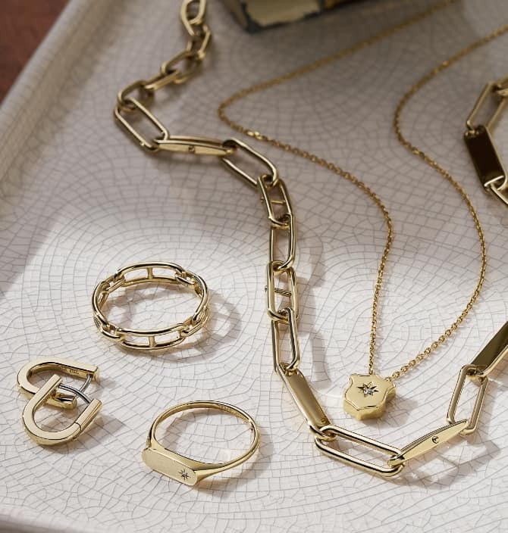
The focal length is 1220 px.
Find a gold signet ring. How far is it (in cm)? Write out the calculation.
Location: (191, 465)
Edges: (145, 462), (256, 425)
Apparent size = √((256 − 145)² + (462 − 425)²) = 117 px
True size ≈ 2.0 cm
Depth = focal length × true size / apparent size = 1220 × 2.0 / 117 = 20.9 cm
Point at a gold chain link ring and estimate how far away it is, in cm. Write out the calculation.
Location: (143, 278)
Edges: (93, 311), (207, 300)
Apparent size = √((207 − 93)² + (311 − 300)²) = 115 px
True size ≈ 2.3 cm
Depth = focal length × true size / apparent size = 1220 × 2.3 / 115 = 24.4 cm
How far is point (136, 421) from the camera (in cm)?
22.6
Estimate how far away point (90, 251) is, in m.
0.26
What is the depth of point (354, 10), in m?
0.32
